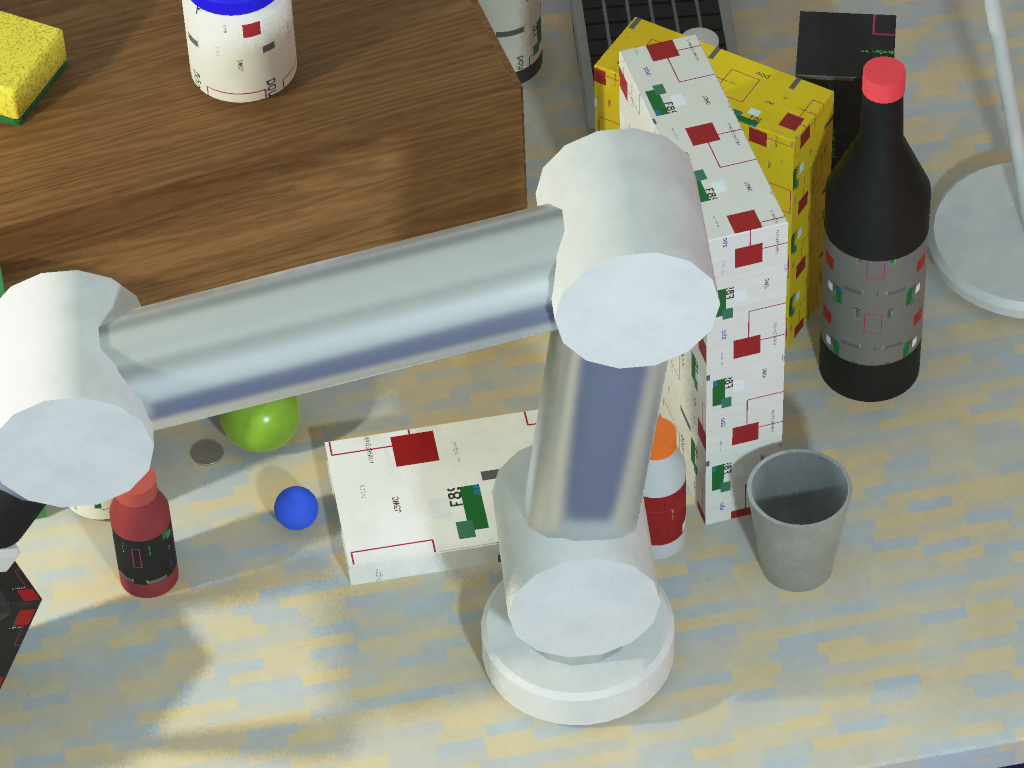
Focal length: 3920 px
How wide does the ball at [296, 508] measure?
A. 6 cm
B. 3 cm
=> B. 3 cm
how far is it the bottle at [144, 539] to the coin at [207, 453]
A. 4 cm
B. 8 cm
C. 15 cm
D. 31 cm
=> C. 15 cm
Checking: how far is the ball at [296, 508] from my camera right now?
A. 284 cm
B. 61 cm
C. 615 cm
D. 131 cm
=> A. 284 cm
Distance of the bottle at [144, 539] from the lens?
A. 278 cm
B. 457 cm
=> A. 278 cm
